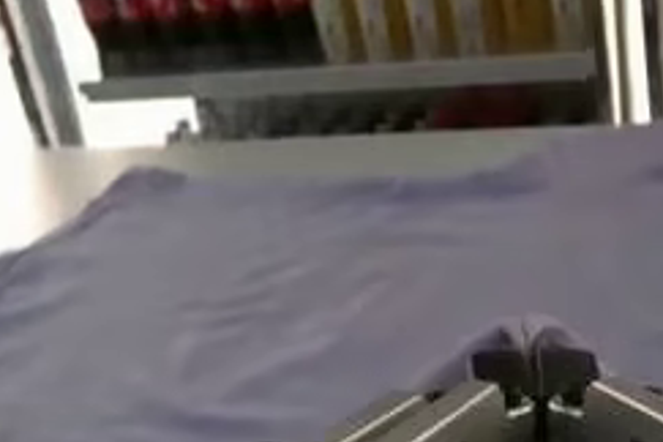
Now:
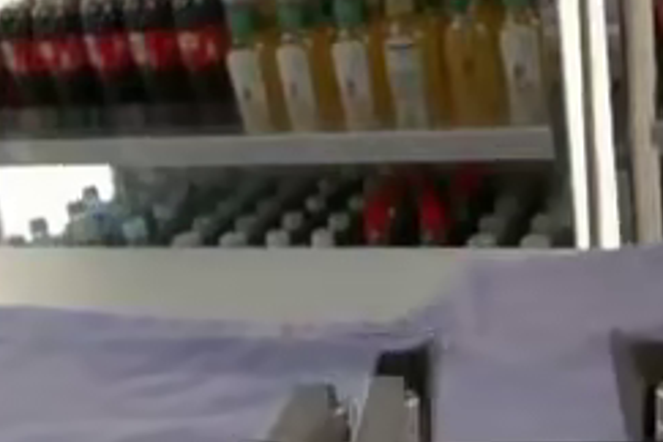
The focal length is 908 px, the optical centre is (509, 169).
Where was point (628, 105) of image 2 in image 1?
[658, 31]
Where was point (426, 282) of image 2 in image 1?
[514, 147]
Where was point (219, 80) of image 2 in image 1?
[305, 19]
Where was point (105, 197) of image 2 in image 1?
[198, 127]
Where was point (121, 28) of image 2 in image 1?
out of view
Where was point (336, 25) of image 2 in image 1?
out of view
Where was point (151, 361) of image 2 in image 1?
[325, 200]
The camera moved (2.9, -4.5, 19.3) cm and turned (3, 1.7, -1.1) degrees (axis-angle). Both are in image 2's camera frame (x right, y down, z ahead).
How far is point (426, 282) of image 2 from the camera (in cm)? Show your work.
Match in image 1: (514, 147)
Lens distortion: small
With the camera's turn undone = (514, 147) rotated by (-3, -1.7, 1.1) degrees = (487, 194)
Disparity in y = 194 - 282 = -88 px
Pixels from centre = 194 - 169 = 25 px
Depth = (focal length * move down - pixels from centre * move ahead) / disparity = (908 * (-4.5) - 25 * 19.3) / (-88) = (-4086 - 482.5) / (-88) = -4568.5 / (-88) = 51.9 cm
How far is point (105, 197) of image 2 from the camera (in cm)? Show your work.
Match in image 1: (198, 127)
Lens distortion: small
With the camera's turn undone = (198, 127) rotated by (-3, -1.7, 1.1) degrees = (168, 168)
Disparity in x = 168 - 105 = 63 px
Pixels from centre = 168 - 509 = -341 px
Depth = (focal length * move right - pixels from centre * move ahead) / disparity = (908 * 2.9 - (-341) * 19.3) / 63 = (2633.2 - (-6581.3)) / 63 = 9214.5 / 63 = 146.3 cm
